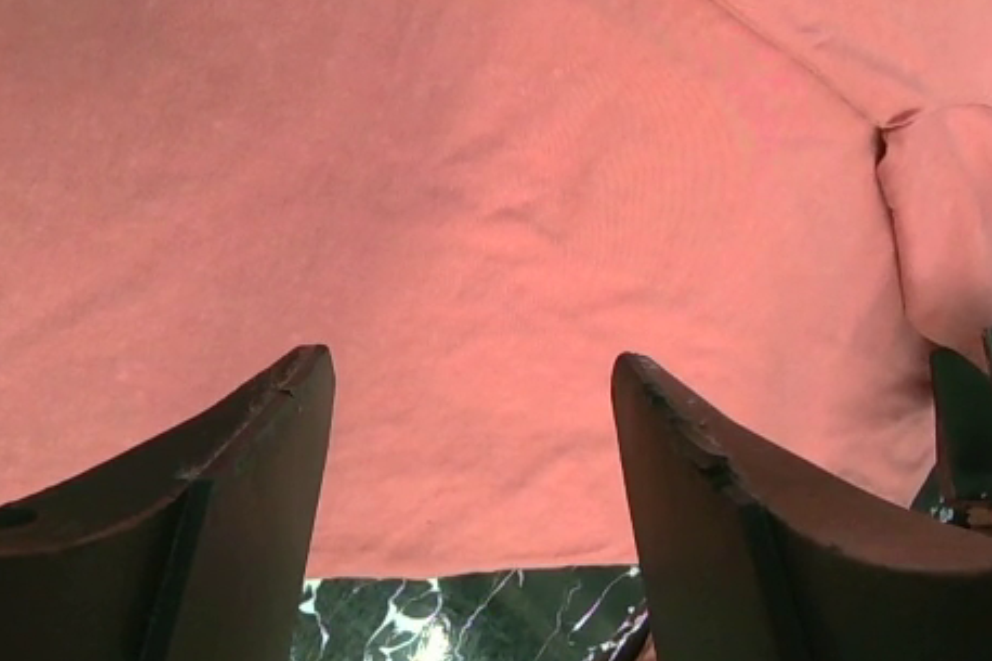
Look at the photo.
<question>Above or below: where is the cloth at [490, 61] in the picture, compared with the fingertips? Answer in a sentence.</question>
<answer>In the picture, the cloth at [490, 61] is above the fingertips.</answer>
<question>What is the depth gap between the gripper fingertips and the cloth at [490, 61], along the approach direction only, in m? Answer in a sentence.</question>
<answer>Ignoring sideways offset, the cloth at [490, 61] is ahead of the fingertips along the approach axis by 0.124 m.</answer>
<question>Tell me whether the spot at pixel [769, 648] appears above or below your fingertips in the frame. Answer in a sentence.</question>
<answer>In the frame, the spot at pixel [769, 648] is below the fingertips.</answer>
